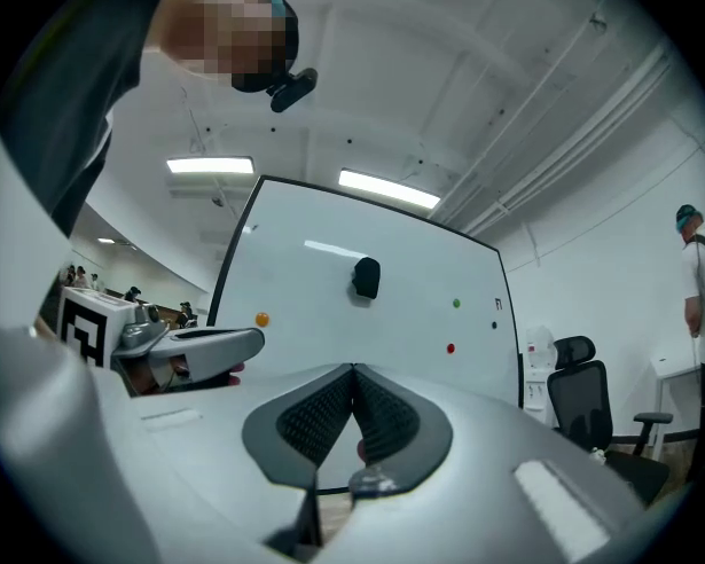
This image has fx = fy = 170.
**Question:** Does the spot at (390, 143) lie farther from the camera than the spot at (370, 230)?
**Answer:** yes

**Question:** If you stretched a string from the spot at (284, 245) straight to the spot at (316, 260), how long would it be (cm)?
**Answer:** 9.7 centimetres

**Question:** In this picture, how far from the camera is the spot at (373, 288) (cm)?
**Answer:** 44.4 centimetres

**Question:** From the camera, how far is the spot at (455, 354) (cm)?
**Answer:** 50.5 centimetres

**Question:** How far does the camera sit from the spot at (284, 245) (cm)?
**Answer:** 44.8 centimetres

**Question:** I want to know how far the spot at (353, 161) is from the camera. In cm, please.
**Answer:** 237.7 centimetres

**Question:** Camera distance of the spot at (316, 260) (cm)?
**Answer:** 46.4 centimetres

